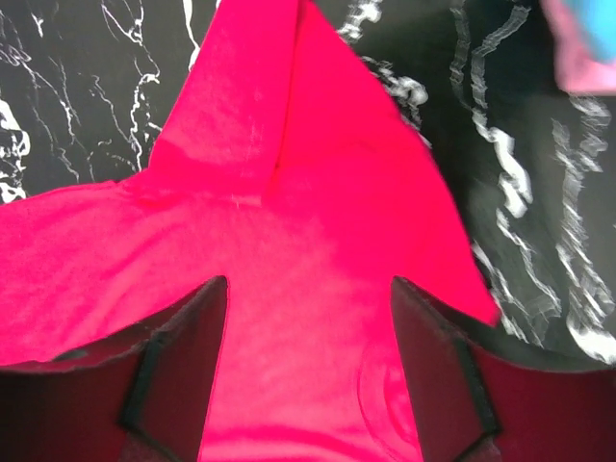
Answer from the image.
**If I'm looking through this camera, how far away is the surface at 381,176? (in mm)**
Maybe 251 mm.

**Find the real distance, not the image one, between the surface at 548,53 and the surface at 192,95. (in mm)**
Around 228 mm, point to point.

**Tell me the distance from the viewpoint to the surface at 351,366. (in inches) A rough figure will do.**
The surface at 351,366 sits about 11 in away.

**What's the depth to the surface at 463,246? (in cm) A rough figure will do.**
About 25 cm.

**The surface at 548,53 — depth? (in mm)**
That's 213 mm.

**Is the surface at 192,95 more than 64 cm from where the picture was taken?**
No.

